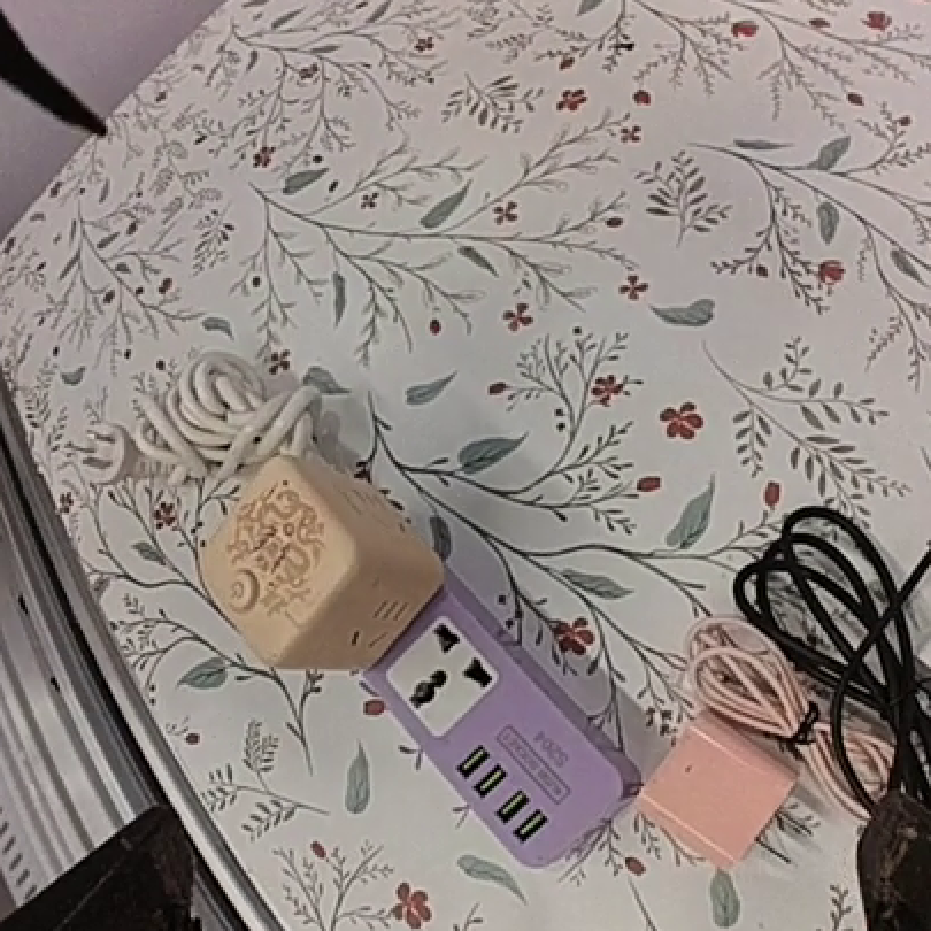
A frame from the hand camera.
The pink block at column 720, row 787 would vanish from the frame earliest under a pan in which direction, left or right? left
Suppose the picture is rotated 180 degrees. Which side of the gripper would the pink block at column 720, row 787 then be on, right or left? left
